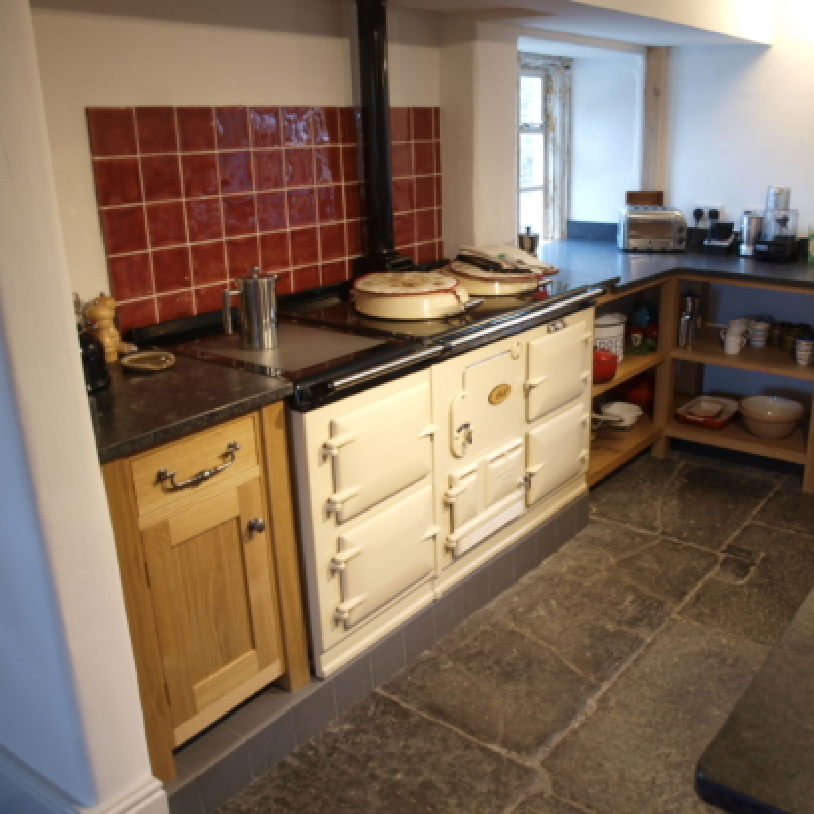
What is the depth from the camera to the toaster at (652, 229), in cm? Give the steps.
Opposite edges: (618, 229), (687, 229)
Actual size across the view: about 27.9 cm
Apparent size = 687 - 618 = 69 px
Focal length: about 920 px
Depth = focal length * actual size / apparent size = 920 * 27.9 / 69 = 372.0 cm
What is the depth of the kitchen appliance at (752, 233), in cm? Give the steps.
Opposite edges: (752, 210), (748, 257)
Actual size across the view: about 18.9 cm
Apparent size = sqrt((752 - 748)^2 + (257 - 210)^2) = 47 px
Depth = focal length * actual size / apparent size = 920 * 18.9 / 47 = 370.0 cm
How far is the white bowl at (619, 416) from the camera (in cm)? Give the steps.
Opposite edges: (600, 411), (643, 415)
Actual size across the view: about 17.2 cm
Apparent size = sqrt((643 - 600)^2 + (415 - 411)^2) = 43 px
Depth = focal length * actual size / apparent size = 920 * 17.2 / 43 = 368.0 cm
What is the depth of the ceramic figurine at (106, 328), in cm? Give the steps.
Opposite edges: (97, 296), (111, 362)
Actual size across the view: about 14.1 cm
Apparent size = sqrt((111 - 97)^2 + (362 - 296)^2) = 67 px
Depth = focal length * actual size / apparent size = 920 * 14.1 / 67 = 193.6 cm
